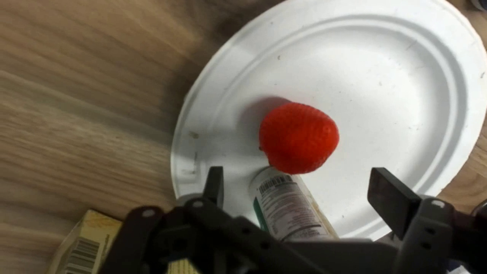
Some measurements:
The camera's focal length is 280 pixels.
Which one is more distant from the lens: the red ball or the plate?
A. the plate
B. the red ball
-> A
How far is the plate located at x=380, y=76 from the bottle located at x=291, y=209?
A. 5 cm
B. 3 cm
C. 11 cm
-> C
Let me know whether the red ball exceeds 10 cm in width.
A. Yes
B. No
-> B
